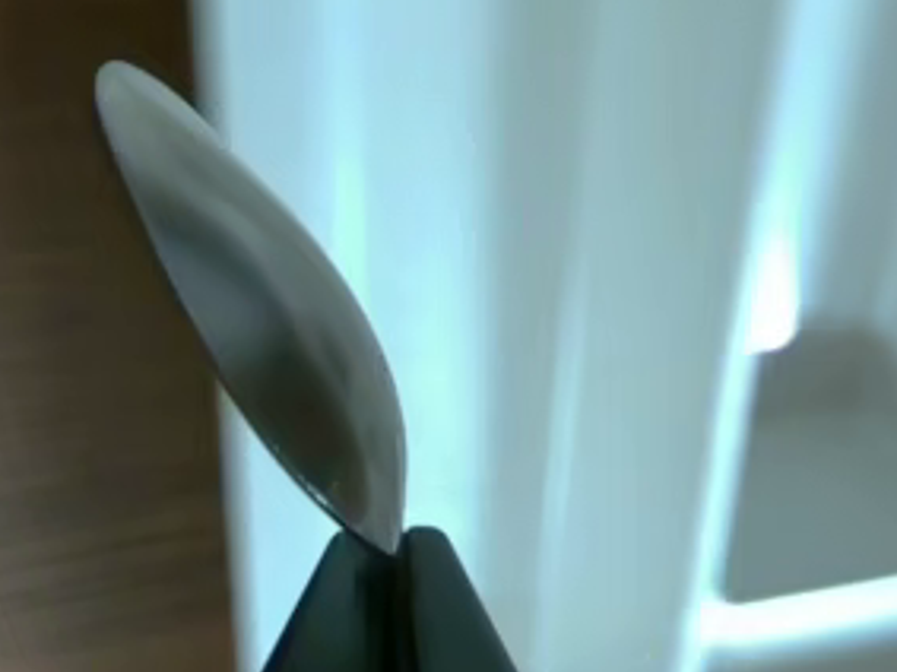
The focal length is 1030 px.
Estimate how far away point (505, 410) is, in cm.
23.8
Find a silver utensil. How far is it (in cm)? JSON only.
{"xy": [264, 296], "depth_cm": 9.1}
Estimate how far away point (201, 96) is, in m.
0.198
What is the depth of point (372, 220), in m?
0.213
